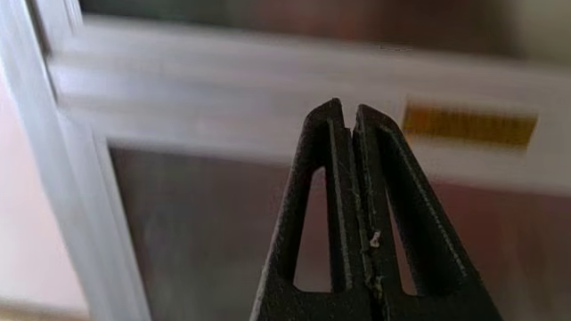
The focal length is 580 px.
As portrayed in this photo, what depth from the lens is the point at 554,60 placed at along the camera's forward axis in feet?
1.207

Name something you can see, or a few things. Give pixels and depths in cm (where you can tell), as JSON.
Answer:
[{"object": "smaller glass panel", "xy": [227, 260]}, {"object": "yellow label", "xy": [469, 125], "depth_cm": 40.3}, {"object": "silver crossbar", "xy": [264, 83], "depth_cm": 40.5}]

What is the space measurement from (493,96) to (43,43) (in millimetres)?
316

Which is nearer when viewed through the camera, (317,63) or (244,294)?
(317,63)

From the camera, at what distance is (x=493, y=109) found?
392 mm

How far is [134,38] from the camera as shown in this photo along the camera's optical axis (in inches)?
15.68

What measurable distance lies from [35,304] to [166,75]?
86.3cm

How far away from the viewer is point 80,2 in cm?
38.5

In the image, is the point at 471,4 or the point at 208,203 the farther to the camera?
the point at 208,203

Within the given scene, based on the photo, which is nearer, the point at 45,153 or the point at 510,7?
the point at 510,7

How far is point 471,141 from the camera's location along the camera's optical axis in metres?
0.410

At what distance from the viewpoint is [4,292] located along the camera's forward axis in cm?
109.2

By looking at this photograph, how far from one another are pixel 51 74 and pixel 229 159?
147 millimetres

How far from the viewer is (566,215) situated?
45.0cm

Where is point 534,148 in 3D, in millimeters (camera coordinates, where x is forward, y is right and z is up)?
(406, 177, 9)

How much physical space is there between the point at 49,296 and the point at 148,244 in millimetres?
630

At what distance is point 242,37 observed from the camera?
38.7cm

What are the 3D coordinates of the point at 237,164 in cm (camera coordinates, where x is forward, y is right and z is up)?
(46.4, -3.9, -0.3)
